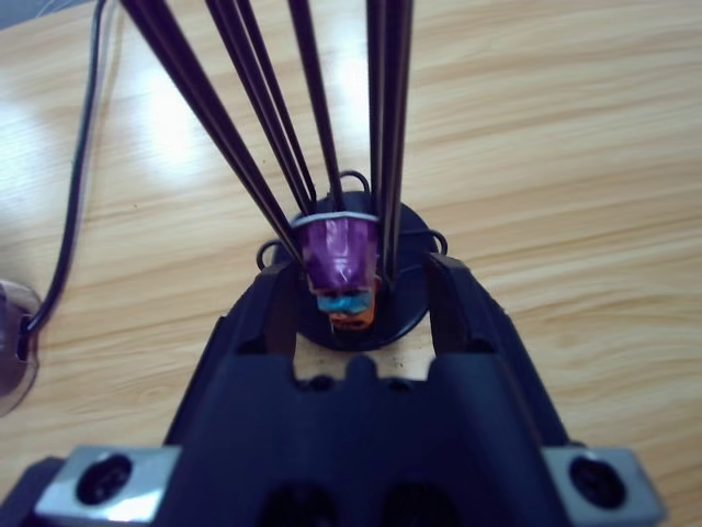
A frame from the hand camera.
Q: Give me the range from the camera to the purple capsule at 337,250. In mm, please.
A: ~107 millimetres
Q: Please report the distance between the lens and the spot at pixel 547,208. In mm, please.
A: ~229 millimetres
Q: Of the two, the spot at pixel 440,42 and the spot at pixel 449,239, which is closest to the camera?
A: the spot at pixel 449,239
Q: Judge whether the spot at pixel 565,215 lies more than 410 millimetres away from the camera.
A: no
Q: If I'm looking through this camera, how far away is the spot at pixel 182,325? In mm, please.
A: ~214 millimetres
Q: Work out how far the spot at pixel 624,86 is from the camera's viewpoint. In mm, please.
A: ~258 millimetres
Q: What is the true 3D distance from the spot at pixel 440,42 to the purple capsule at 337,250? In mm, please.
A: ~275 millimetres
Q: Find the depth of the spot at pixel 219,222. In mm, please.
A: ~237 millimetres
